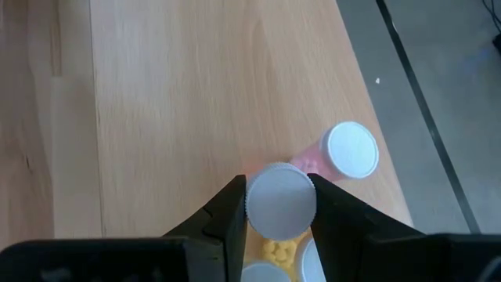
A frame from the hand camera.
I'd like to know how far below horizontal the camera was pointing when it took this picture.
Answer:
69 deg
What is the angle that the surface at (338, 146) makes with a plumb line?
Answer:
84 deg
